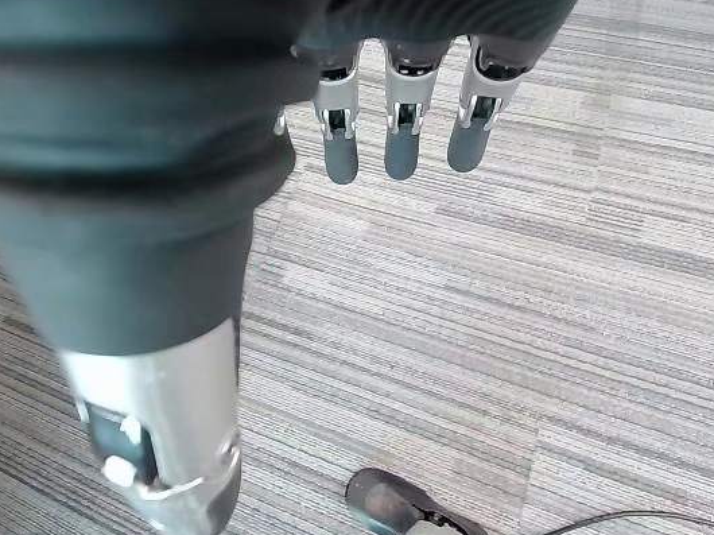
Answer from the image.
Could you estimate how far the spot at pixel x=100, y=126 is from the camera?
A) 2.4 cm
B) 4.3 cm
B
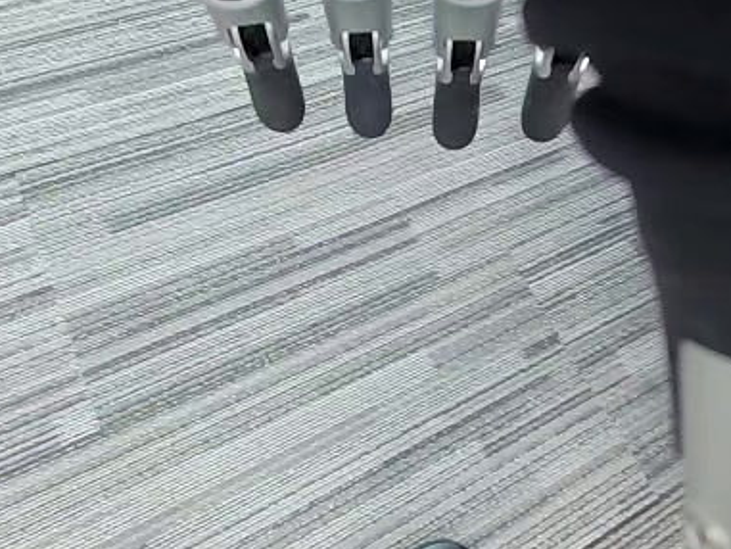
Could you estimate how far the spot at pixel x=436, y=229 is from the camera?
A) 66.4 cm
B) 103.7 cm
A
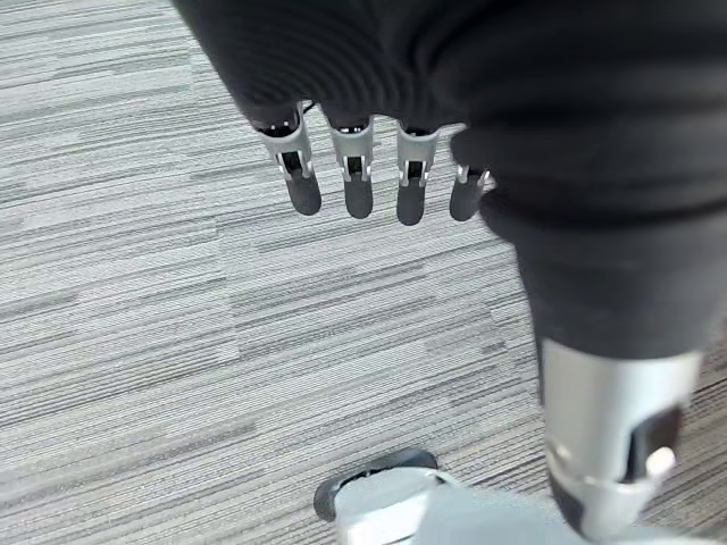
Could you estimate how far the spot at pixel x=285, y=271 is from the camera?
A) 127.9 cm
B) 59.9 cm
B
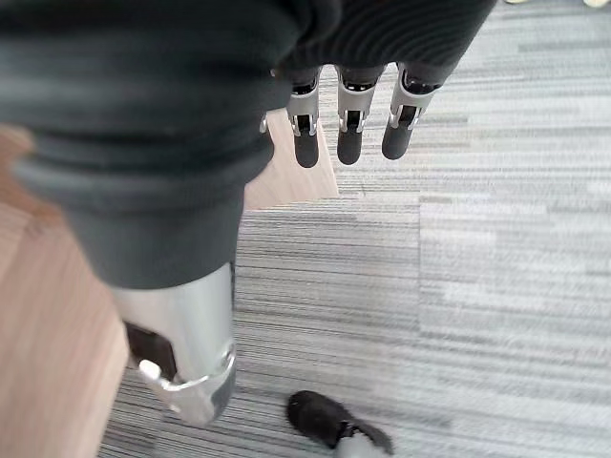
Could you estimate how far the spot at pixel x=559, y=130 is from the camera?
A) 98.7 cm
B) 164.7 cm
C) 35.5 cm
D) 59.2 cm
D
